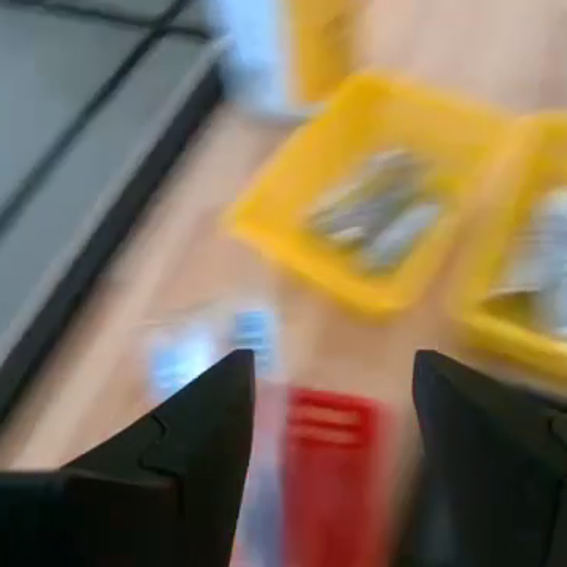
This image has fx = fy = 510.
Query: How far must the end effector move forward until its tips are level with the red bin at x=331, y=449? Report lengths in cm. Answer in JSON.
Result: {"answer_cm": 11.4}
Query: In the image seen by the wrist camera, must the arm shift upward or downward to aim at the red bin at x=331, y=449? Answer in JSON.
Result: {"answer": "down"}
